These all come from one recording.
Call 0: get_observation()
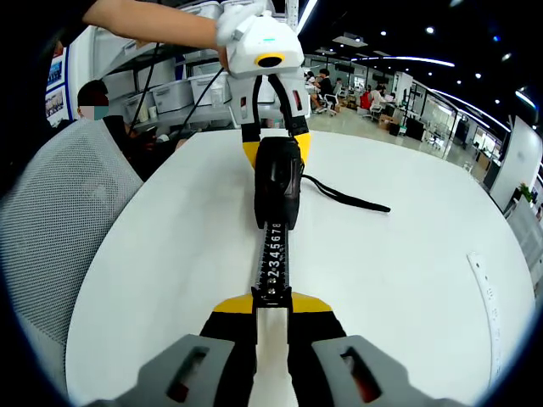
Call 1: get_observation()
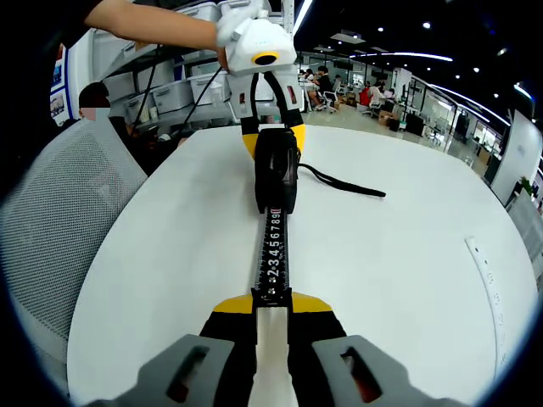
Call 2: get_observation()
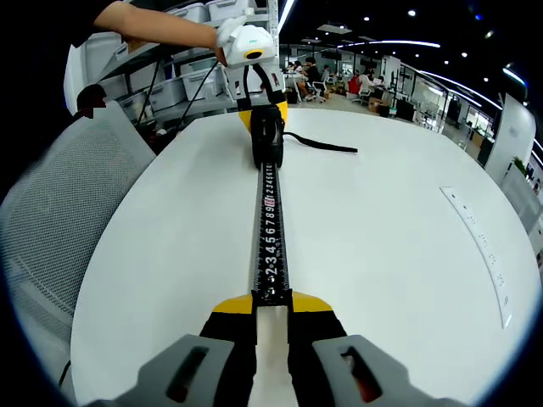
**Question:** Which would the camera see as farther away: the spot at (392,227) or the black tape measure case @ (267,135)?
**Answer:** black tape measure case @ (267,135)

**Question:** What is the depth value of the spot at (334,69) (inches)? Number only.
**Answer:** 154.0

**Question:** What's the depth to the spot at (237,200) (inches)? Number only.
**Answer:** 8.4

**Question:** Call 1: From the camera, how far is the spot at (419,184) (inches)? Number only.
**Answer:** 10.9

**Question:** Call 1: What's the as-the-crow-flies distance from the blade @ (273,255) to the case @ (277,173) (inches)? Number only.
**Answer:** 3.3

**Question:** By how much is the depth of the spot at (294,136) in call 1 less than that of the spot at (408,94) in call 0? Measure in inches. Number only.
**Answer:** 113.3

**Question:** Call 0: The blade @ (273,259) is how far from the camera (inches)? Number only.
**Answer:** 5.3

